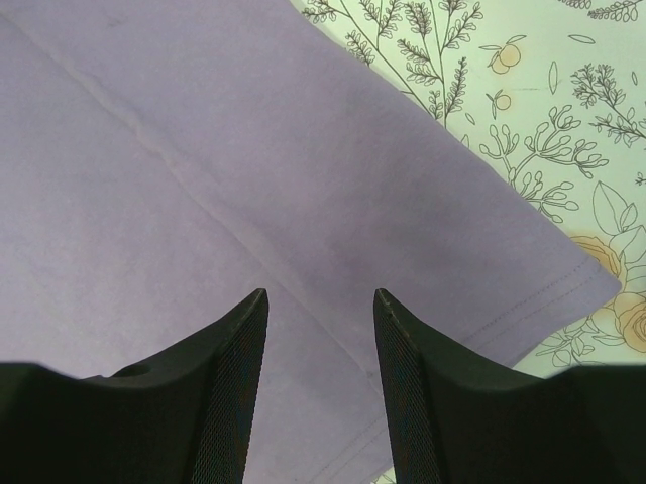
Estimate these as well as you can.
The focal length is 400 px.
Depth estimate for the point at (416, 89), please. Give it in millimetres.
191
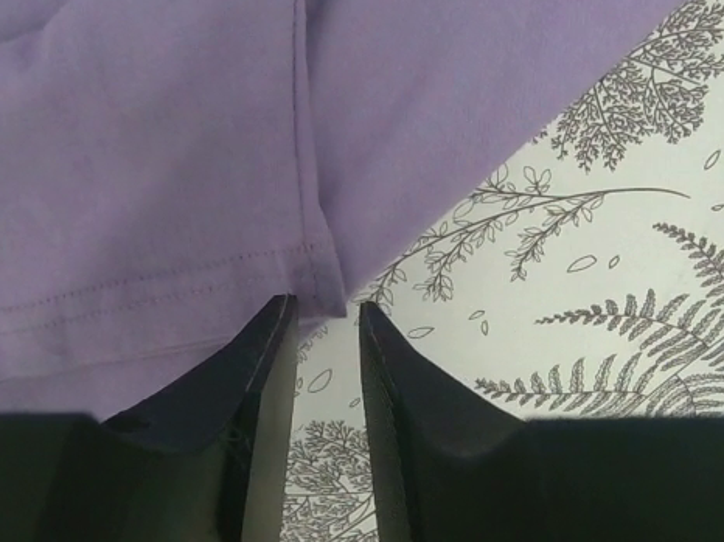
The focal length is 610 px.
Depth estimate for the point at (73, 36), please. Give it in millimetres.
122
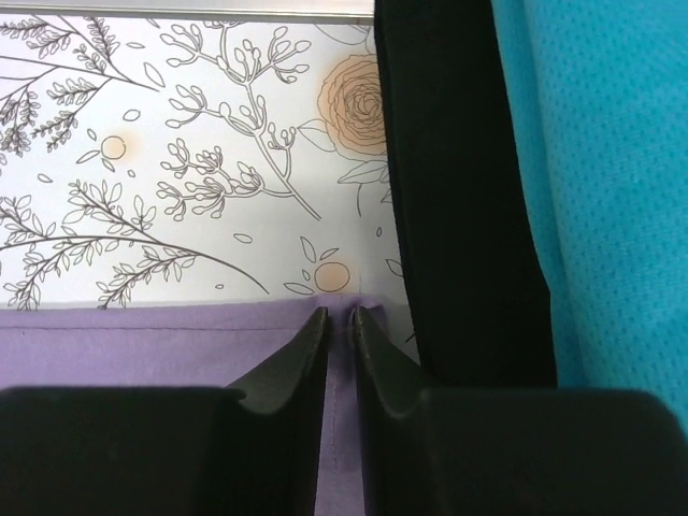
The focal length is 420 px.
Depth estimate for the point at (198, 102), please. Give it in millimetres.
157
